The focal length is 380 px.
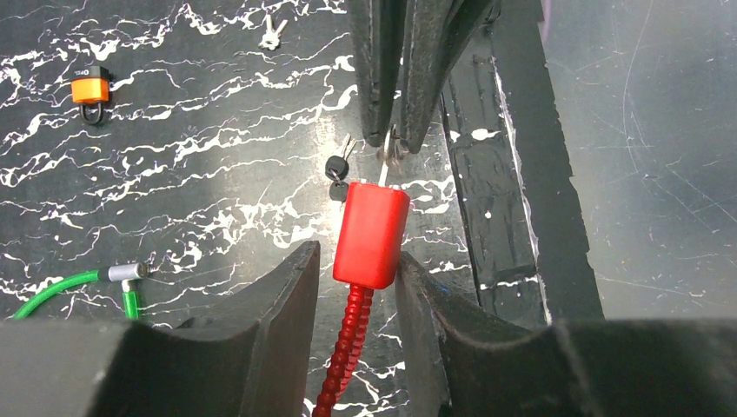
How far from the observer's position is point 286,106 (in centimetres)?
45.2

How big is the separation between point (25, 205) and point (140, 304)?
8.47 inches

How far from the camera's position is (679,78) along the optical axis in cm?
39.4

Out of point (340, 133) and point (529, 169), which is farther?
point (340, 133)

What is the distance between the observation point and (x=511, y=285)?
1.311 ft

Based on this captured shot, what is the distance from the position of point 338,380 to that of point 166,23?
539 millimetres

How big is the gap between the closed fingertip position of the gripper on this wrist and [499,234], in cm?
29.8

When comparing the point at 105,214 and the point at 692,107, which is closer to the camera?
the point at 692,107

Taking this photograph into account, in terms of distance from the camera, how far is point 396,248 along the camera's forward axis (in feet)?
0.373

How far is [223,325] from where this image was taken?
73 millimetres

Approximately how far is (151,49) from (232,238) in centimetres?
27.5

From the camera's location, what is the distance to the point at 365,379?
1.348 feet

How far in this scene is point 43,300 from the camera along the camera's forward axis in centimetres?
46.9

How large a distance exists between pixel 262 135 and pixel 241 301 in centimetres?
39.1

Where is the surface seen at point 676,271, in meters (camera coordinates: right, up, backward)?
(0.321, -0.061, -0.378)

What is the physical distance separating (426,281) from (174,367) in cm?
7.4

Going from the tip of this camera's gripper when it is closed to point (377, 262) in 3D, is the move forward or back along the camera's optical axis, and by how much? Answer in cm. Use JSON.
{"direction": "back", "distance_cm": 3.9}

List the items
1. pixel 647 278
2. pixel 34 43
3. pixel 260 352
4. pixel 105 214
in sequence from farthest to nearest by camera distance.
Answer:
pixel 34 43 → pixel 105 214 → pixel 647 278 → pixel 260 352

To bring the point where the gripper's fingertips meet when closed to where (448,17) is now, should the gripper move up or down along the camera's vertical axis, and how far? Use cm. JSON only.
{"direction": "up", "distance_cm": 6.7}

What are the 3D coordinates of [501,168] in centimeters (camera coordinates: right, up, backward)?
(15.3, 4.7, -41.2)

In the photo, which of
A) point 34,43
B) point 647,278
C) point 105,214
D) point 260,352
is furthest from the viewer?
point 34,43

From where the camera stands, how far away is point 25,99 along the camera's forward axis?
0.505 meters

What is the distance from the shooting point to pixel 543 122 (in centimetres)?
40.9

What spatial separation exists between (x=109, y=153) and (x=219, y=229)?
186 millimetres

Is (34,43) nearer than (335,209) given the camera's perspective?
No

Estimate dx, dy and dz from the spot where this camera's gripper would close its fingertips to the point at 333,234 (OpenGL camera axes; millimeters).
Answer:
(-30, -8, -281)

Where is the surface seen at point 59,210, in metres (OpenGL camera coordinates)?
(-0.393, 0.002, -0.483)
